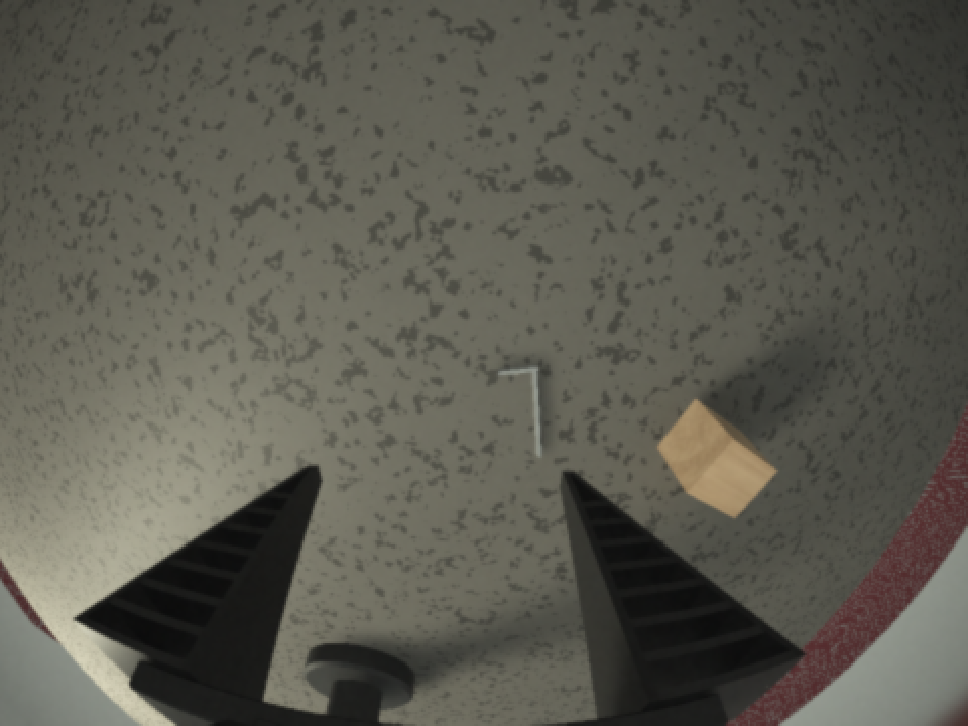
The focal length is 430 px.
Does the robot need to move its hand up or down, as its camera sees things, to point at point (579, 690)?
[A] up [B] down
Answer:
B
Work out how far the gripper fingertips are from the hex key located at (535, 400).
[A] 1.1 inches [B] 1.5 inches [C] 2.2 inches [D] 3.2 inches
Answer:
D
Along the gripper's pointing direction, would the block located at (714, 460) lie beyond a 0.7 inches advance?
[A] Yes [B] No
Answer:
A
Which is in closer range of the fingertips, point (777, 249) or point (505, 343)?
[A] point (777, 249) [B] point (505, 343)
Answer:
B
